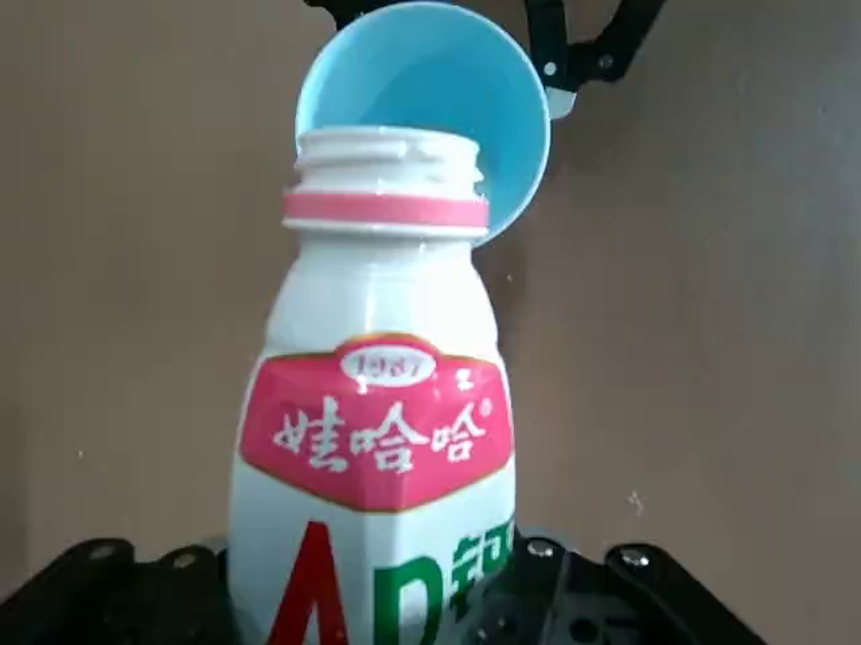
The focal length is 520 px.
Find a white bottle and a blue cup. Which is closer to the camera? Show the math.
White bottle: pixel (371, 504), depth ≈ 8.4 cm
Blue cup: pixel (428, 66), depth ≈ 17.4 cm
Depths: 8.4 < 17.4
Closer to the camera: white bottle
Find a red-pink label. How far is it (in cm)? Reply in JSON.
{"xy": [381, 423], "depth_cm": 8.5}
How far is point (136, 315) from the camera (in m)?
0.240
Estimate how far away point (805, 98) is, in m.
0.239
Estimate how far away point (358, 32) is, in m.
0.159
